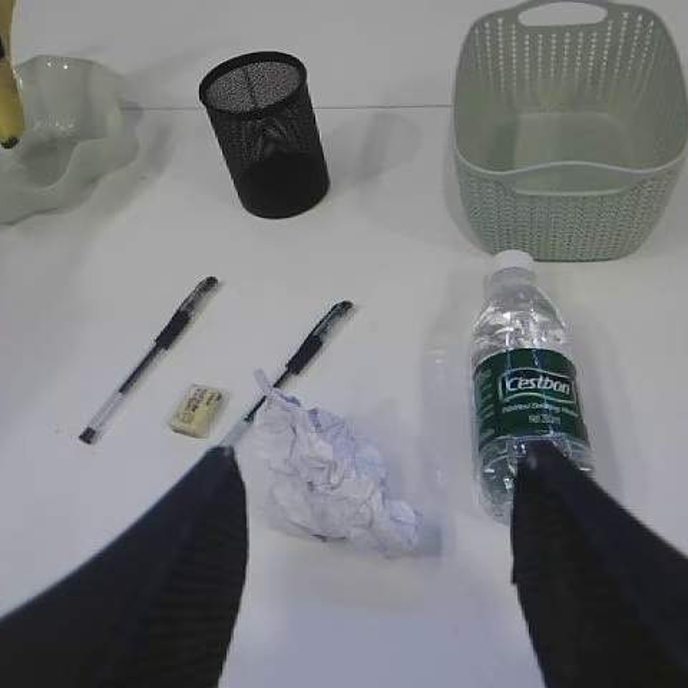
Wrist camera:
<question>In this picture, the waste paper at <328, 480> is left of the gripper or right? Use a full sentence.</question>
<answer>From the hand's current position, the waste paper at <328, 480> is to the left.</answer>
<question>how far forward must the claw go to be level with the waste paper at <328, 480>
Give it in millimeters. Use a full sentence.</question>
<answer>The approach-axis offset between the TCP and the waste paper at <328, 480> is 202 millimetres.</answer>
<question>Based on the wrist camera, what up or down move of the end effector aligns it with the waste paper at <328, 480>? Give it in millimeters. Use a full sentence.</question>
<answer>The vertical component of the waste paper at <328, 480>'s offset from the gripper axis, in the wrist image, is 158 millimetres down.</answer>
